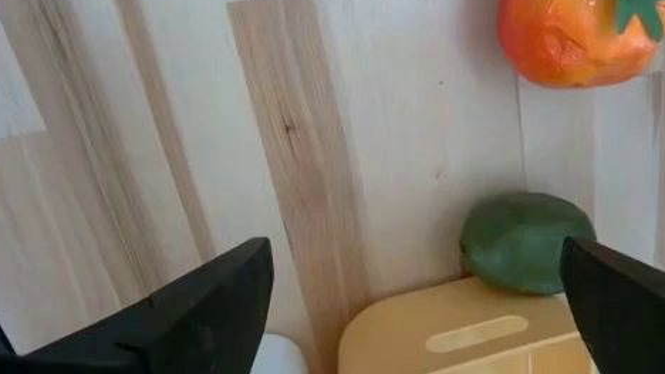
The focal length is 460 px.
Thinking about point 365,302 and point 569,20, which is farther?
point 365,302

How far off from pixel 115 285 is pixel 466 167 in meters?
0.185

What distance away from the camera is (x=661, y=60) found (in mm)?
235

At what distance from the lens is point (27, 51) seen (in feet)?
0.648

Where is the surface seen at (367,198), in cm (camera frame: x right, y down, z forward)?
(1.9, 0.6, 23.8)

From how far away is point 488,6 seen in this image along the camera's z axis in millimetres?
214

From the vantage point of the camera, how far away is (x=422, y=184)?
24.0cm

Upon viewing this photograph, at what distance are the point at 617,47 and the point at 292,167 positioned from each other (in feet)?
0.488

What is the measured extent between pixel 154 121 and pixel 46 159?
49 mm

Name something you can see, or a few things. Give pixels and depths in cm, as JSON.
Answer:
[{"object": "orange-yellow bin", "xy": [475, 363], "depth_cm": 18.4}]

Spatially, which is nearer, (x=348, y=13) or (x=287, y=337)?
(x=348, y=13)

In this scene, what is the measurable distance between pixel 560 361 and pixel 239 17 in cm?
24.7

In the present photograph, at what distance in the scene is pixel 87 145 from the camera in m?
0.212

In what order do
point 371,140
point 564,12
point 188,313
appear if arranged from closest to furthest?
point 188,313 < point 564,12 < point 371,140

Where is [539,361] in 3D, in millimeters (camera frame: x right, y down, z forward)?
(128, 108, 276)

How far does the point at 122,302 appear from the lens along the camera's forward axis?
0.239 m

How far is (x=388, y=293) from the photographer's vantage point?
258mm

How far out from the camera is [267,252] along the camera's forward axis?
106 millimetres
